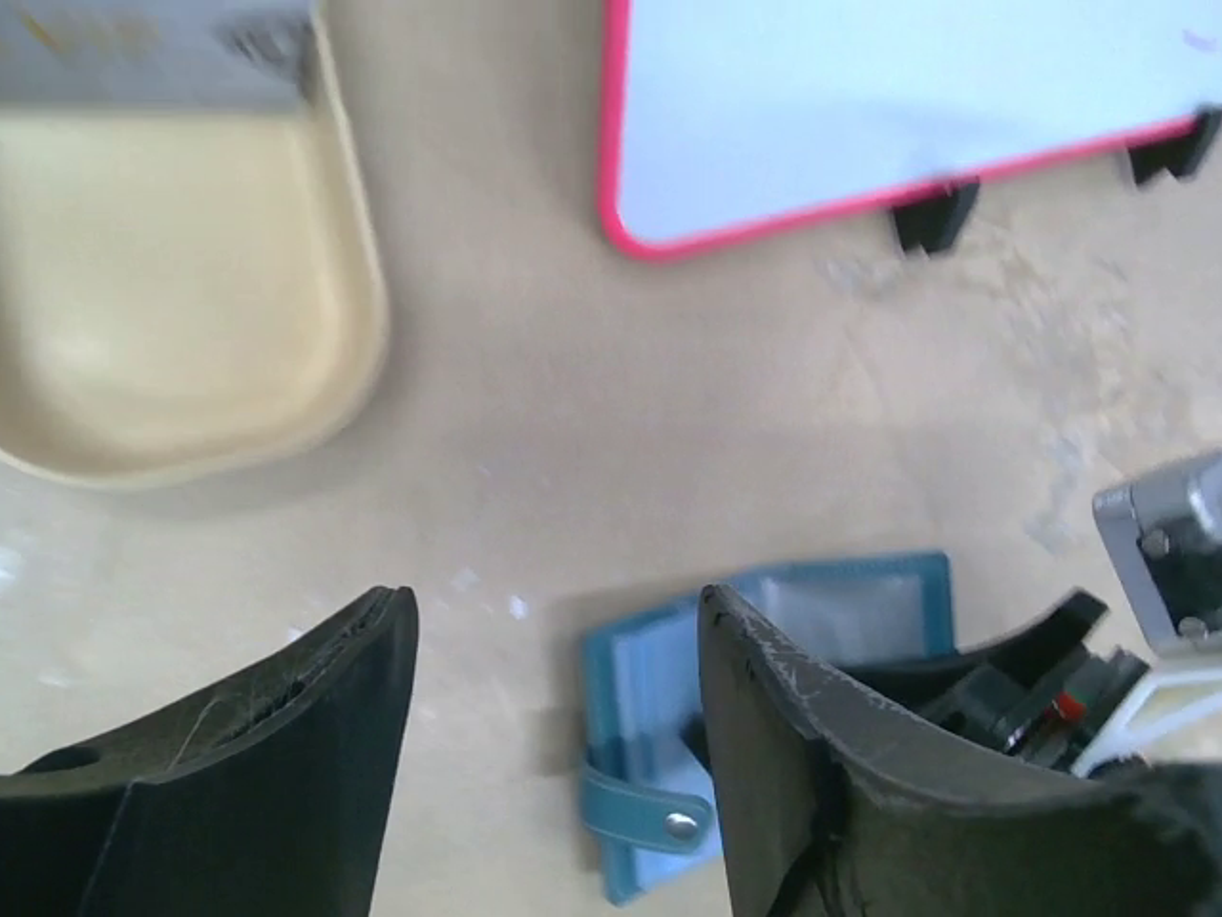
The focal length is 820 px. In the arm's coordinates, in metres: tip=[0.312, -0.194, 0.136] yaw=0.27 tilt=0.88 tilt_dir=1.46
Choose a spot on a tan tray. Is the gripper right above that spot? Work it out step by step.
Tan tray: pixel (138, 253)
Going straight down, the gripper lands at: (410, 531)
Error right in the picture ≈ -0.076 m
Error up in the picture ≈ 0.079 m
Picture right, in the arm's axes = (cos(yaw), sin(yaw)) = (cos(0.27), sin(0.27)) = (0.964, 0.267)
Picture up, in the arm's axes = (-sin(yaw), cos(yaw)) = (-0.267, 0.964)
Move = error right * picture right + error up * picture up = -0.076 * (0.964, 0.267) + 0.079 * (-0.267, 0.964) = (-0.094, 0.056) m
New position = tip + move = (0.312, -0.194) + (-0.094, 0.056) = (0.218, -0.138) m
Length of the move = sqrt((-0.094)^2 + 0.056^2) = 0.109 m
Lined up (within 0.02 m)? 0.109 >= 0.02, so no
